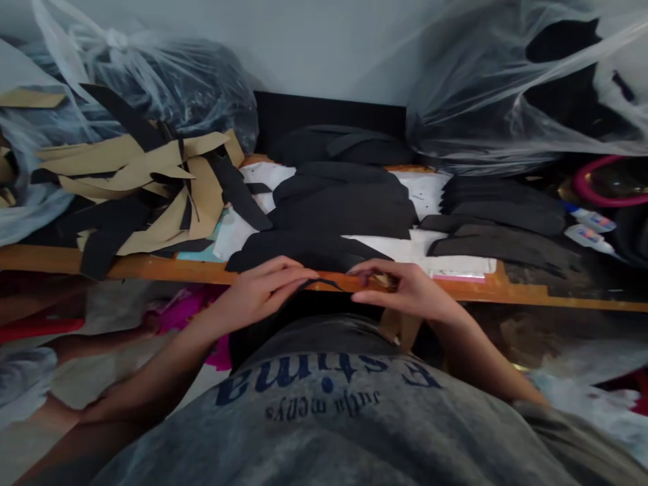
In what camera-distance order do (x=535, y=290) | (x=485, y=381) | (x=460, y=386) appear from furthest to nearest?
(x=535, y=290) > (x=485, y=381) > (x=460, y=386)

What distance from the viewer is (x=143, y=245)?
36.6 centimetres

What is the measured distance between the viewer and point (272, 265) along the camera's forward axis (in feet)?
0.801

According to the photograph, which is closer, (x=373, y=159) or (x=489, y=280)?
(x=489, y=280)

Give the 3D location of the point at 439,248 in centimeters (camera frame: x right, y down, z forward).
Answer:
(21.0, 1.2, 37.7)

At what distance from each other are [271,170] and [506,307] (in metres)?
1.221

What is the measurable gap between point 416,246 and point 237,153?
0.410 metres

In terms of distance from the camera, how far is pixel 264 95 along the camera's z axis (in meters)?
0.571

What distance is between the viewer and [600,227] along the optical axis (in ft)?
1.336

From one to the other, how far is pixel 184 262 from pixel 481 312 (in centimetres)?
119.3

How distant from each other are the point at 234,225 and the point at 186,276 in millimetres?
139

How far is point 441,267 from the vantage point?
0.375 meters

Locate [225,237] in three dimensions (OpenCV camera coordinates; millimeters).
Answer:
(-175, -13, 386)

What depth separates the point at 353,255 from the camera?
372mm

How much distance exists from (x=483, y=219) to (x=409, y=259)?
7.06 inches

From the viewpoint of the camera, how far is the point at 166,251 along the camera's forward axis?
374 mm

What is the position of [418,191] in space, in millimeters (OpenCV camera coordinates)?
(196, -140, 429)

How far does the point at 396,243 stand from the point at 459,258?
0.121 meters

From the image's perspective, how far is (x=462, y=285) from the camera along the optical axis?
365mm

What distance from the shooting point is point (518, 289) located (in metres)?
0.371

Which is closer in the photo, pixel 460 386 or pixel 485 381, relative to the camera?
pixel 460 386

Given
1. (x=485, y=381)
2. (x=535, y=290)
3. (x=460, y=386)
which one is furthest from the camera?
(x=535, y=290)
